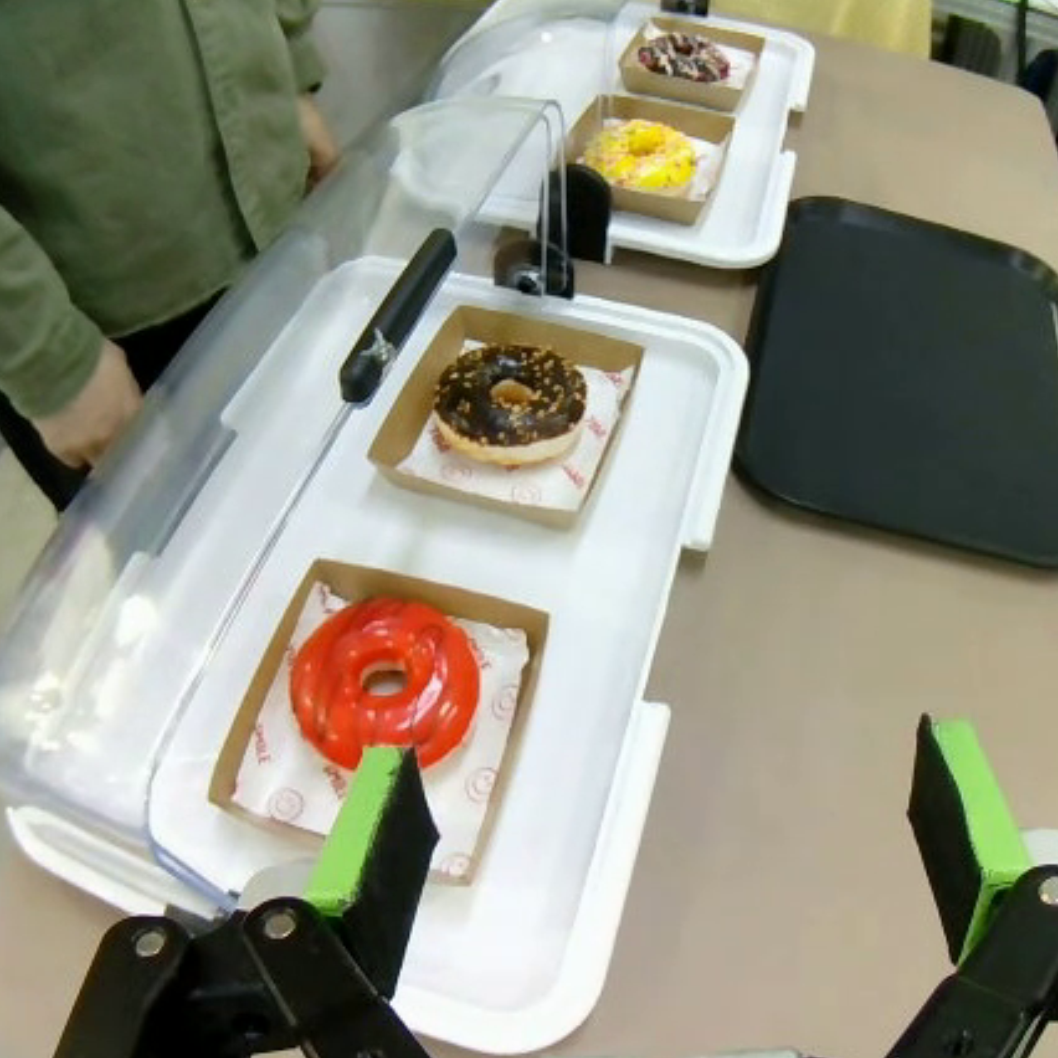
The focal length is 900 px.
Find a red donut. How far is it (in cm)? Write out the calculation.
Pixel: (393, 632)
Endpoints: (291, 684), (478, 684)
Size in the image = 478 - 291 = 187 px
Physical size ≈ 9.1 cm
Distance from the camera = focal length * physical size / size in the image = 900 * 9.1 / 187 = 43.8 cm
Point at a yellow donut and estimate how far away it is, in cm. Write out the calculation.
Pixel: (637, 152)
Endpoints: (582, 155), (694, 155)
Size in the image = 694 - 582 = 112 px
Physical size ≈ 9.3 cm
Distance from the camera = focal length * physical size / size in the image = 900 * 9.3 / 112 = 74.7 cm
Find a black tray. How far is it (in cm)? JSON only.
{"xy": [917, 406], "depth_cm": 60.2}
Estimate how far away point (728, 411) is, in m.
0.553
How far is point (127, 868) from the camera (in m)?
0.354
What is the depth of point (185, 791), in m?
0.395
